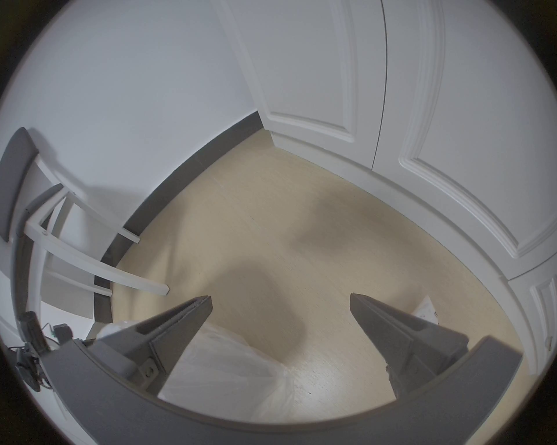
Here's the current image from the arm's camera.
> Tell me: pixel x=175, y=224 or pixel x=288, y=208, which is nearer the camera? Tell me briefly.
Pixel x=288, y=208 is closer to the camera.
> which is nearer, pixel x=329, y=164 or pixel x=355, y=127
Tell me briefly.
Pixel x=355, y=127 is the nearer one.
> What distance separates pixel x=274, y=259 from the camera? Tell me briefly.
Somewhere near 34.5 cm.
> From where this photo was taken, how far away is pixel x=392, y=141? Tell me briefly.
I'd say 19.7 cm.
